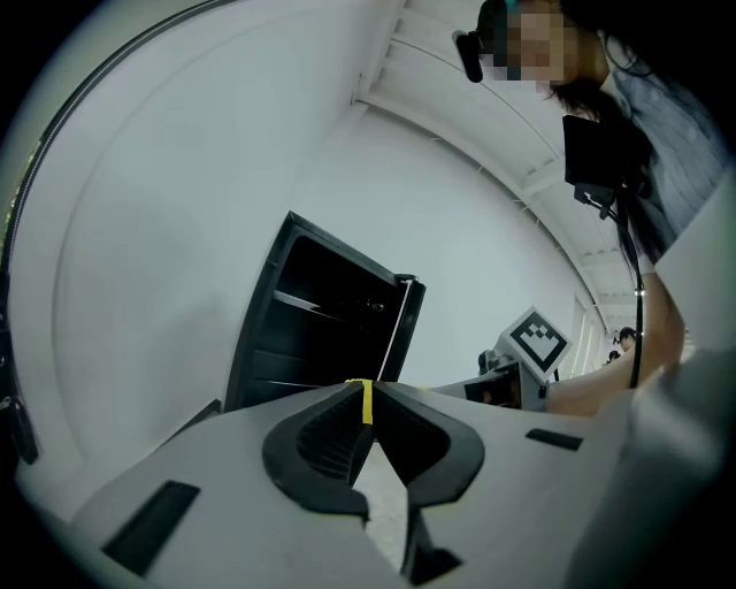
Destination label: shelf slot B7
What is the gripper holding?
The gripper doesn't appear to be holding anything.
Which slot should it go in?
It should go in slot B7.
Which is farther out, the spot at (317,335) or the surface at (355,137)?
The surface at (355,137).
i need the depth for the surface at (293,291)
50.2cm.
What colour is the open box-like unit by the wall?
Black or very dark
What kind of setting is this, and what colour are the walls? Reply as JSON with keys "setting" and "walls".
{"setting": "indoors", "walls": "white"}
